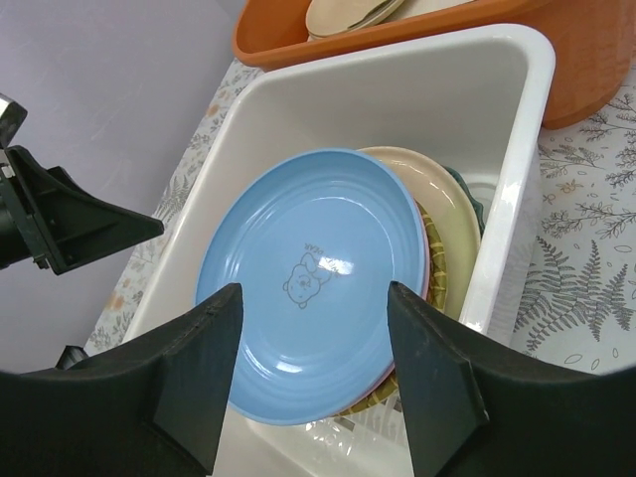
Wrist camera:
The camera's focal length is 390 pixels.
Looking down the gripper's axis, the fingertips are behind the light blue plate at (x=308, y=278) by 8.7 centimeters.
Looking down the gripper's axis, the fingertips are behind the yellow woven-look plate at (x=438, y=270) by 6.0 centimeters.
Looking down the gripper's axis, the fingertips are behind the cream plate at (x=449, y=207) by 11.7 centimeters.
To reach the yellow woven-look plate at (x=438, y=270), the hand has to go right.
In the photo, the cream plate at (x=449, y=207) is found to the right of the gripper.
The horizontal offset in the image from the tool tip to the light blue plate at (x=308, y=278) is 0.6 centimeters to the left.
